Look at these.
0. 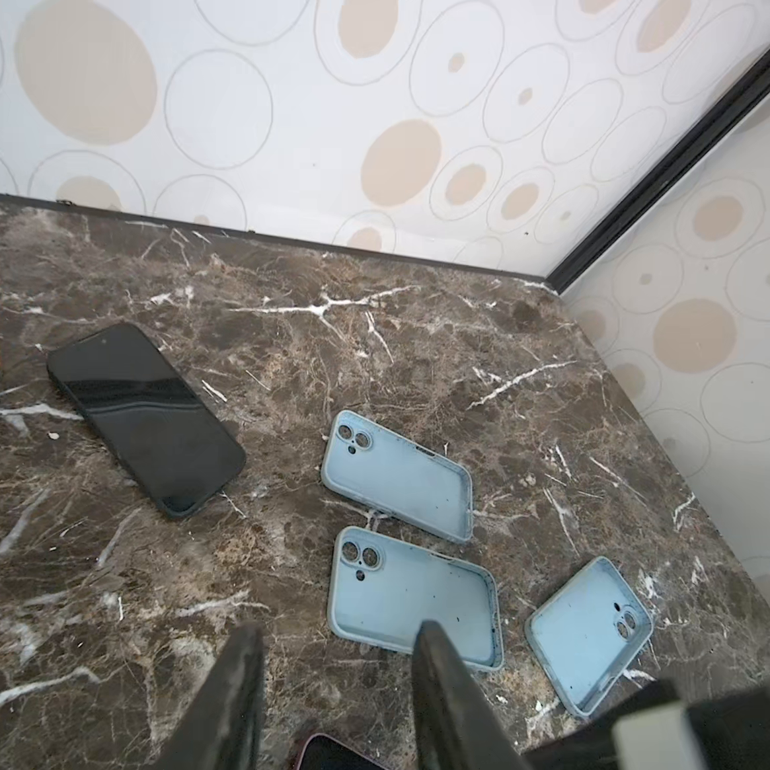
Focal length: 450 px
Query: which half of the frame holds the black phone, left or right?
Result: left
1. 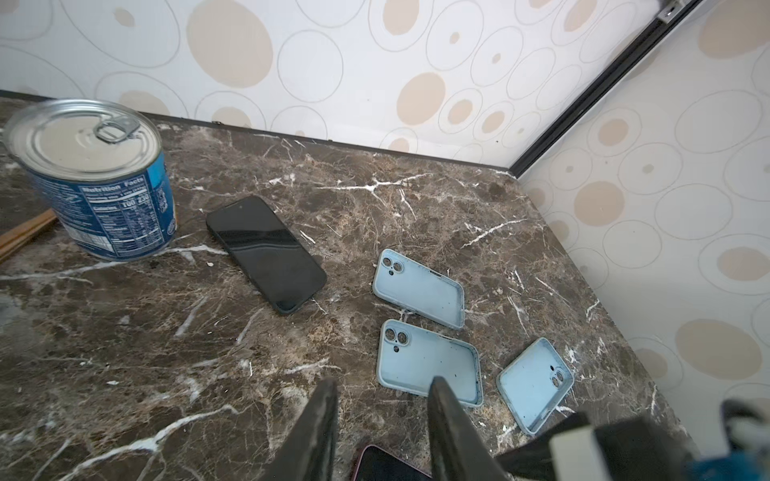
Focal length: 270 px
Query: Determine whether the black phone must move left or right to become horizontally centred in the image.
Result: right
